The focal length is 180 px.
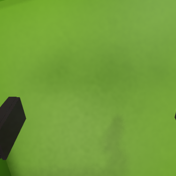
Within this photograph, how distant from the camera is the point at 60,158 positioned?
17.5 cm

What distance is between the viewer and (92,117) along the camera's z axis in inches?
6.57

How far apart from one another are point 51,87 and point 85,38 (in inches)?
2.07

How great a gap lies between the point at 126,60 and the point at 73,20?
0.056 meters

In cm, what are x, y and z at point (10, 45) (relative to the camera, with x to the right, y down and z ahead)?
(-6.7, -3.7, 16.1)

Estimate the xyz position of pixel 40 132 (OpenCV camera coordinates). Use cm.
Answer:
(-4.4, 4.1, 17.2)

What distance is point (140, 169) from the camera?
172mm

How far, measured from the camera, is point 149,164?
0.171 m

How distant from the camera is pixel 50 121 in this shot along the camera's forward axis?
17.0 cm

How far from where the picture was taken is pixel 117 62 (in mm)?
158

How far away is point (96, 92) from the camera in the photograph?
16.3cm

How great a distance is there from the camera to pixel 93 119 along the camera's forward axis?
0.548ft

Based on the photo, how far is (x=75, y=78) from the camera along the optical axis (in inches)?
6.39

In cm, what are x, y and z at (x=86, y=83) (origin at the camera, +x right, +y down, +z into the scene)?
(-0.1, -0.4, 16.2)
